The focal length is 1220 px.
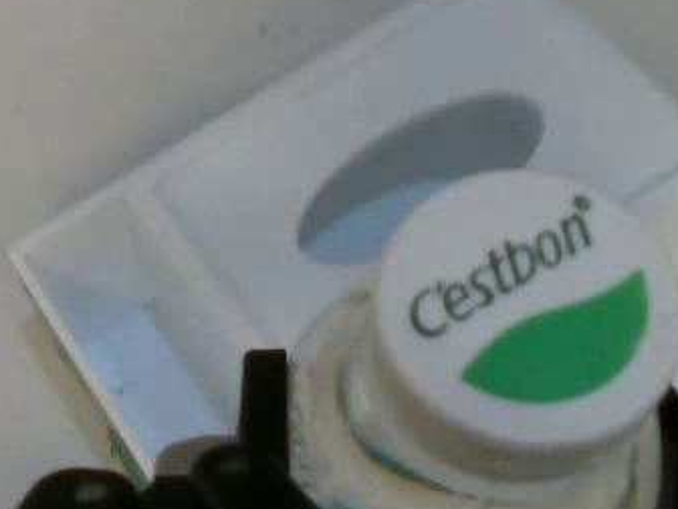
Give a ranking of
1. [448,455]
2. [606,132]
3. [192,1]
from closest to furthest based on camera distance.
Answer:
[448,455], [606,132], [192,1]

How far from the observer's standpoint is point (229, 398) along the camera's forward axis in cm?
41.4

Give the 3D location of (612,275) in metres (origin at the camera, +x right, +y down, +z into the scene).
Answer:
(0.031, 0.002, 0.143)

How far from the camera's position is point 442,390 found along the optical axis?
5.35 inches

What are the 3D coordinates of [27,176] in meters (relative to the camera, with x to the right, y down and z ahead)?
(-0.126, -0.031, 0.483)

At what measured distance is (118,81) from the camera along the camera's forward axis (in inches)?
19.79

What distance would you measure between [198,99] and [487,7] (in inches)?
5.44

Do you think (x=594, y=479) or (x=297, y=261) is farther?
(x=297, y=261)

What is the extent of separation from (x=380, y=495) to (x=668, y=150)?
0.257 m

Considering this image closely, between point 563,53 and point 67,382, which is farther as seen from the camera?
point 67,382

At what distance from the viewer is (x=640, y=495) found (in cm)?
15.9

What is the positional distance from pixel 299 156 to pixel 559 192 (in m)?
0.244

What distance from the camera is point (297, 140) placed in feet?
1.280

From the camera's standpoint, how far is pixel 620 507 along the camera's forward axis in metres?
0.156

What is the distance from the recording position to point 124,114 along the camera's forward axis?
49.5 cm

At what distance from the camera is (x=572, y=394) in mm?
136

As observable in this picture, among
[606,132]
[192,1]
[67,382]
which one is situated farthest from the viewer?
[192,1]

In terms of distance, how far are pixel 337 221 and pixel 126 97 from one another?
13.2 cm

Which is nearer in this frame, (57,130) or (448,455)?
(448,455)

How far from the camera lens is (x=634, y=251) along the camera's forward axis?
144 mm

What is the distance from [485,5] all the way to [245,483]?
0.989ft

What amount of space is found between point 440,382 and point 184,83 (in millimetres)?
381

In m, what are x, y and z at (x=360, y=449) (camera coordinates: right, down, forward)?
(0.003, 0.024, 0.154)
